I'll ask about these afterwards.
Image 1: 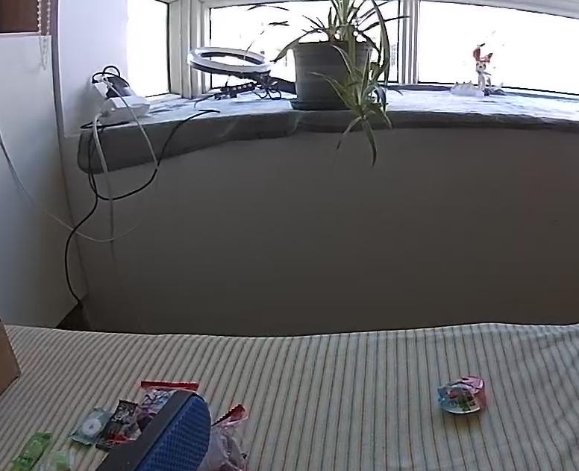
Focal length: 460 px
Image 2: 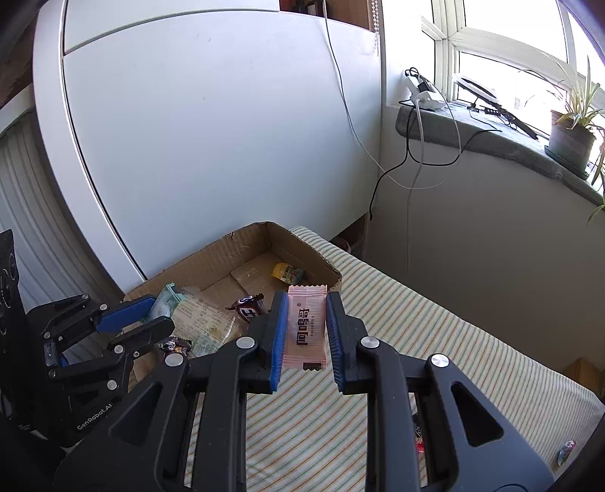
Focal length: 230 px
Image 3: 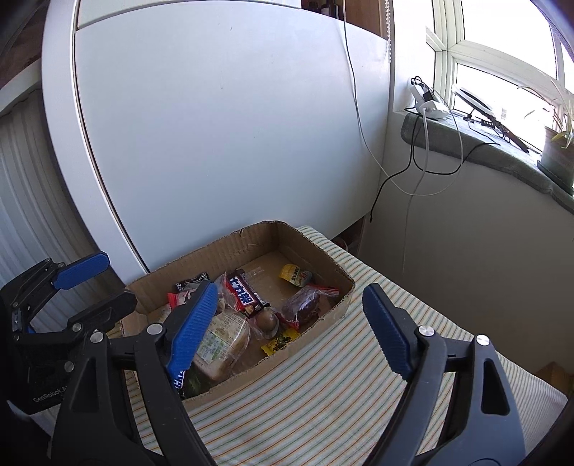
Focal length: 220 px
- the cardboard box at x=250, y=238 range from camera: 13 inches
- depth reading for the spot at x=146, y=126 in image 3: 7 inches
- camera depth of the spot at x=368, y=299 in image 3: 4 inches
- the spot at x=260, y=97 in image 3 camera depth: 10 inches
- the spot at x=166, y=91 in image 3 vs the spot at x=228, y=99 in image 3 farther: the spot at x=228, y=99 in image 3
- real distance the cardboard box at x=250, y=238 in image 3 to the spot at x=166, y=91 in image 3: 9 inches
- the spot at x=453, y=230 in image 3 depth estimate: 18 inches
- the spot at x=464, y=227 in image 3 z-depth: 17 inches
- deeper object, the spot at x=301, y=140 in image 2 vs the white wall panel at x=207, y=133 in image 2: the spot at x=301, y=140 in image 2
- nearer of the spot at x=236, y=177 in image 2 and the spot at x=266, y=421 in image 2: the spot at x=266, y=421 in image 2
